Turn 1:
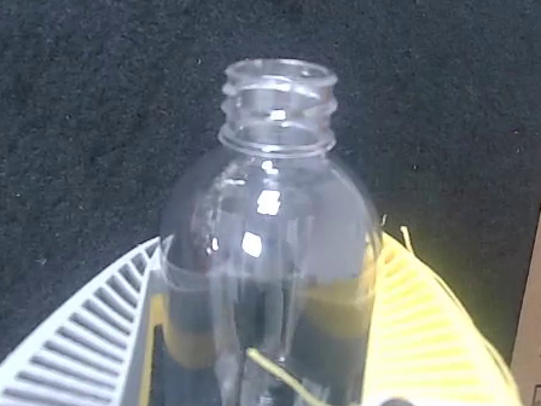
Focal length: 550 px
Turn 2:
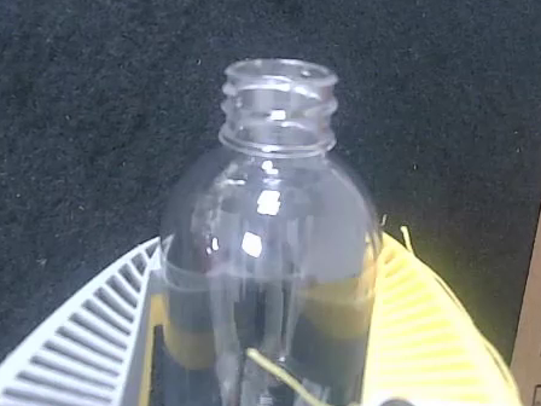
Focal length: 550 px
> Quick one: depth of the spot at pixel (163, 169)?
0.179 m
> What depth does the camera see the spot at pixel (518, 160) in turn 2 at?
0.209 m
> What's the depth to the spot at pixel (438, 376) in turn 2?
0.091 m
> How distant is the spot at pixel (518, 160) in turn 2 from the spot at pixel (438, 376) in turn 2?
0.142 m
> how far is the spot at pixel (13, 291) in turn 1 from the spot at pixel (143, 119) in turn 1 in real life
0.067 m
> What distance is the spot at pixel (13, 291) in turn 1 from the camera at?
0.158 m
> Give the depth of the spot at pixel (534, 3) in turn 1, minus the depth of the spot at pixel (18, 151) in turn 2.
0.068 m
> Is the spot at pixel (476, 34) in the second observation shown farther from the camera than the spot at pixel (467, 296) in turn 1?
Yep
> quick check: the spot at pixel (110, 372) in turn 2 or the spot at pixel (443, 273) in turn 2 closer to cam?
The spot at pixel (110, 372) in turn 2
